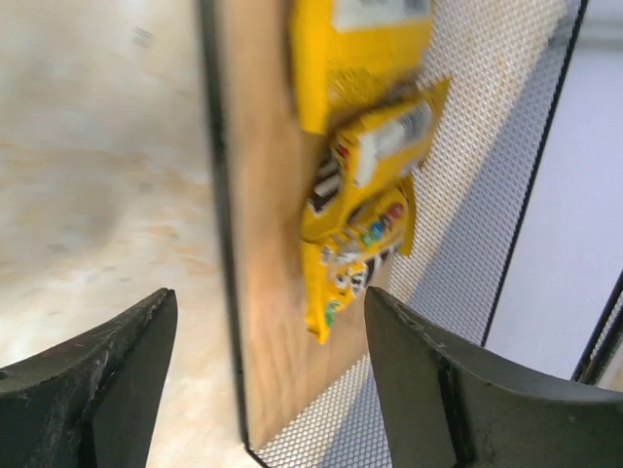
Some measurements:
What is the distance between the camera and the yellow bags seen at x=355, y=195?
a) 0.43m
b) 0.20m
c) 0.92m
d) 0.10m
b
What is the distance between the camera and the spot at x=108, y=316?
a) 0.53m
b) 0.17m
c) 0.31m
b
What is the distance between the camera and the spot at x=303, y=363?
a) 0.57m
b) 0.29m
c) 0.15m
b
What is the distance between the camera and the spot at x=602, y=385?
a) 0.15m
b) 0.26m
b
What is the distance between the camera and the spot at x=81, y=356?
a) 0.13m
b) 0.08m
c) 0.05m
b
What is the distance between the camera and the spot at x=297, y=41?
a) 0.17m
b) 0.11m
a
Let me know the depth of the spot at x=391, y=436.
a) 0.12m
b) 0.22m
a
